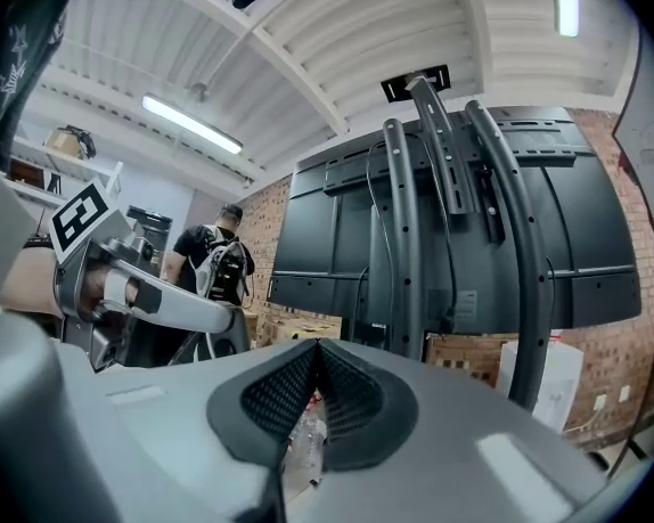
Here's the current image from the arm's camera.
**Question:** Find the depth of the surface at <227, 112>.
A) 214.9 centimetres
B) 134.8 centimetres
**Answer:** B

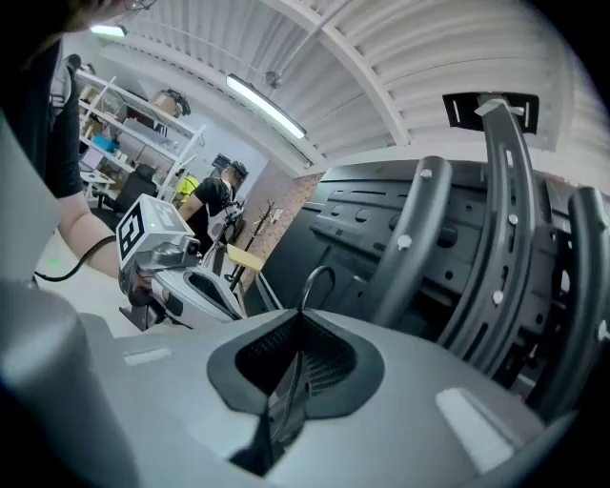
**Question:** Find the depth of the surface at <393, 272>.
A) 27.7 centimetres
B) 5.9 centimetres
C) 59.7 centimetres
D) 12.8 centimetres
**Answer:** D

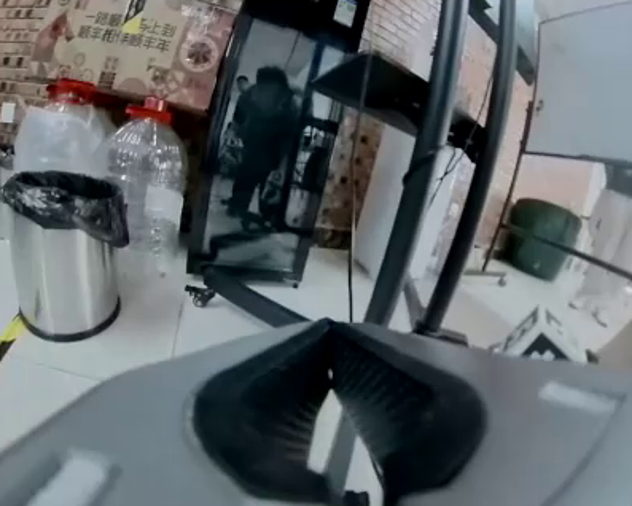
**Question:** Find the depth of the surface at <492, 166>.
A) 25.7 centimetres
B) 39.3 centimetres
**Answer:** B

